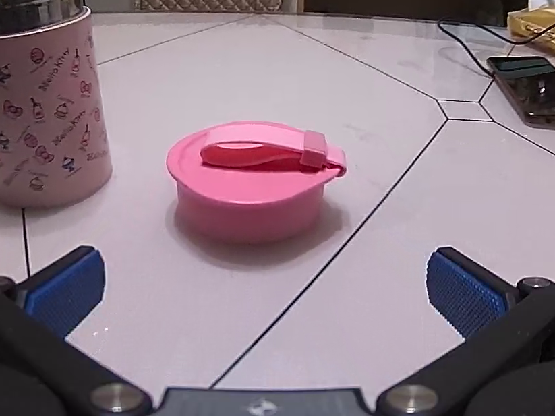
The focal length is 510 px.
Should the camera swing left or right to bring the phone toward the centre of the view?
right

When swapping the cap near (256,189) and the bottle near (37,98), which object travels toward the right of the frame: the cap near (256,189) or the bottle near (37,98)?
the bottle

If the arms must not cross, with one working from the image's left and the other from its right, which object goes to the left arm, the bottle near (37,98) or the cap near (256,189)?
the bottle

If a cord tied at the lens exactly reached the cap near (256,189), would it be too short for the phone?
yes

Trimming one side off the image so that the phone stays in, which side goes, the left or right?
left

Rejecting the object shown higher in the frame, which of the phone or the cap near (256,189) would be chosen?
the cap

